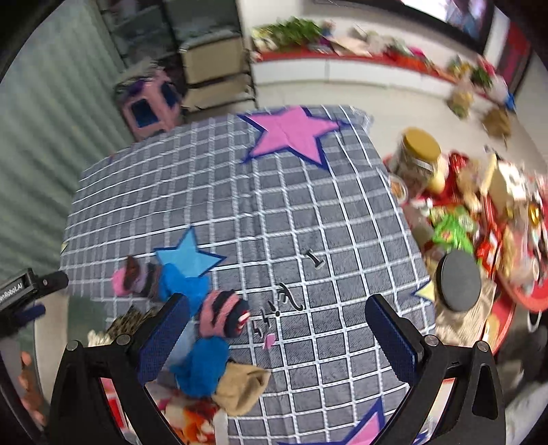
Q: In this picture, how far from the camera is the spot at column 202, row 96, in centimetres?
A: 107.1 cm
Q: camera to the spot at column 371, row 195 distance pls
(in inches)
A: 13.5 in
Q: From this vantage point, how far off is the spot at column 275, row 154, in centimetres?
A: 39.9 cm
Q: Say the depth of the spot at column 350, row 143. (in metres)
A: 0.394 m
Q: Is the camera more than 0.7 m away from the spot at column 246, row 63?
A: yes
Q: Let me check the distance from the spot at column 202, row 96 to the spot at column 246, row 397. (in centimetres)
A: 144.2 cm
